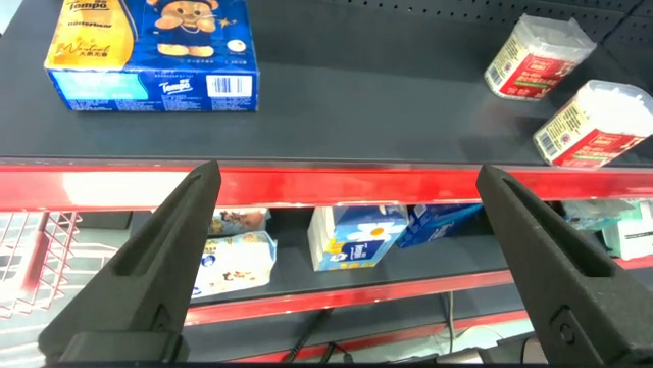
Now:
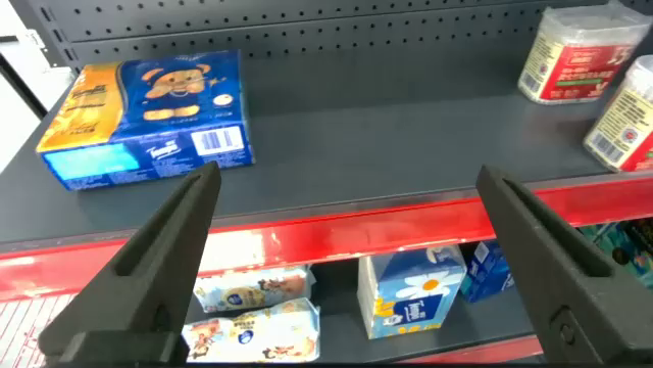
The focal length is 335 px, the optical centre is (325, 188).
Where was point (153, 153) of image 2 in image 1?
[165, 88]
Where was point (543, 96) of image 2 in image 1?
[502, 90]
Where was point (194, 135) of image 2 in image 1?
[208, 77]
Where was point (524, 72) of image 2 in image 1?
[492, 65]
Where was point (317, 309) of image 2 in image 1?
[275, 242]
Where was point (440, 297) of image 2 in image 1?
[381, 242]
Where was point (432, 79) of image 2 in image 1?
[415, 53]
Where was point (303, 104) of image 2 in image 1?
[299, 57]
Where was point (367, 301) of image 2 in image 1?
[320, 239]
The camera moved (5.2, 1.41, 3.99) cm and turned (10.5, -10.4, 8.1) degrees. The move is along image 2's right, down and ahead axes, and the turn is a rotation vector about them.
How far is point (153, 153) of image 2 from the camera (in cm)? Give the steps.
Same point in image 1: (165, 88)
Lens distortion: small
With the camera's turn undone = (165, 88) rotated by (-10.5, 10.4, -8.1) degrees = (231, 173)
Shift in x = 231 - 153 = 78 px
Pixels from centre = 231 - 325 = -94 px
Depth = (focal length * move right - pixels from centre * move ahead) / shift = (335 * 5.2 - (-94) * 3.99) / 78 = (1742 - (-375.06)) / 78 = 2117.06 / 78 = 27.1 cm
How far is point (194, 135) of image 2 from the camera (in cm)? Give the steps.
Same point in image 1: (208, 77)
Lens distortion: small
With the camera's turn undone = (208, 77) rotated by (-10.5, 10.4, -8.1) degrees = (267, 157)
Shift in x = 267 - 194 = 73 px
Pixels from centre = 267 - 325 = -58 px
Depth = (focal length * move right - pixels from centre * move ahead) / shift = (335 * 5.2 - (-58) * 3.99) / 73 = (1742 - (-231.42)) / 73 = 1973.42 / 73 = 27.0 cm
